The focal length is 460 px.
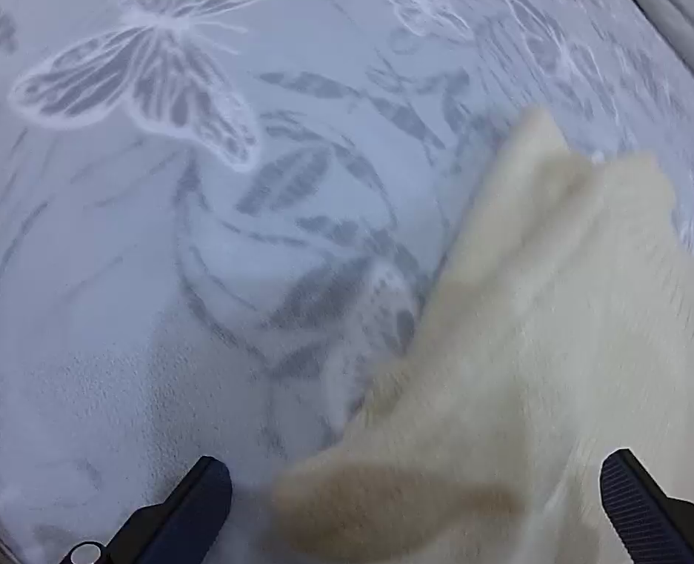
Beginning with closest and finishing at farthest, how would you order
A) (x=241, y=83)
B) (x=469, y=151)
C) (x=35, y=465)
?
1. (x=35, y=465)
2. (x=241, y=83)
3. (x=469, y=151)

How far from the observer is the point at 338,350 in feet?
0.428

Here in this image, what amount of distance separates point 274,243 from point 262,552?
0.086 metres

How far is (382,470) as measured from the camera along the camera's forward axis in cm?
11.4

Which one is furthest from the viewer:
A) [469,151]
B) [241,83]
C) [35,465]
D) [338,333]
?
[469,151]

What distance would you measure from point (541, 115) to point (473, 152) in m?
0.049

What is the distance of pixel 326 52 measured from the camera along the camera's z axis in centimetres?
17.7

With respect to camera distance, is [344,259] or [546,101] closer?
[344,259]

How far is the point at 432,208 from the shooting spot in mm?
167

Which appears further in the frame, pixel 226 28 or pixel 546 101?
pixel 546 101

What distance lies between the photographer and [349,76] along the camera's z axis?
0.177 metres

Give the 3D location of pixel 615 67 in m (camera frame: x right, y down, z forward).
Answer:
(0.261, -0.226, 0.367)

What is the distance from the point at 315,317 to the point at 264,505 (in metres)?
0.055

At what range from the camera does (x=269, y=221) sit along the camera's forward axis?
0.448 feet

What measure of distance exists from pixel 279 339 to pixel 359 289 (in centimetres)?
3.1

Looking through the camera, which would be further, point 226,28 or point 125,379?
point 226,28

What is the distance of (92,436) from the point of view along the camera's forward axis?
9.5 centimetres

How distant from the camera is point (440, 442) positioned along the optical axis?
0.121 m

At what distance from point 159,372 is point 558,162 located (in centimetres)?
18.2

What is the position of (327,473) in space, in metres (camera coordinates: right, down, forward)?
(-0.006, 0.049, 0.111)

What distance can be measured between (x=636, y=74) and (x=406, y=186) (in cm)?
43.5

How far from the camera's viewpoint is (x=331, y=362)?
12.8 cm

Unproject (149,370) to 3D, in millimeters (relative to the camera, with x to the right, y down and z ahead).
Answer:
(-51, 21, 107)
